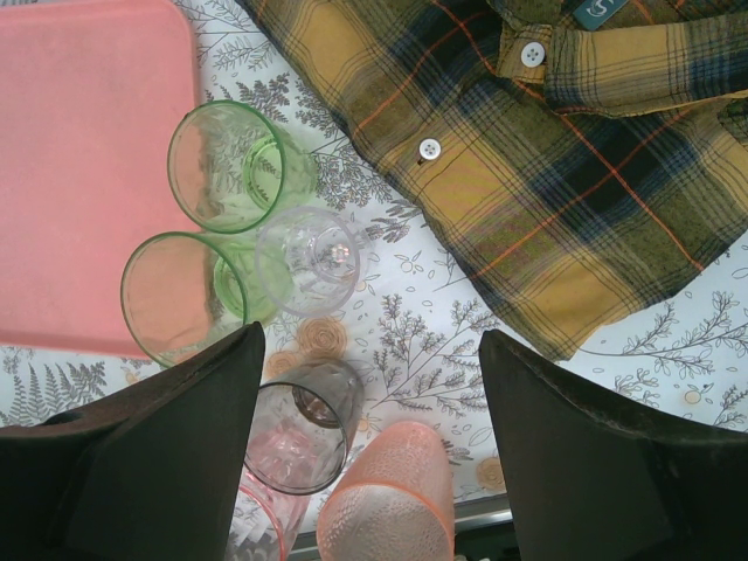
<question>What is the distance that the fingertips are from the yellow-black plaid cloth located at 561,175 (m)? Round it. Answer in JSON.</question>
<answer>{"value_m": 0.17}</answer>
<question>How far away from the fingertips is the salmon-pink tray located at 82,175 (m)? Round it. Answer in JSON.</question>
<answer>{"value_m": 0.33}</answer>
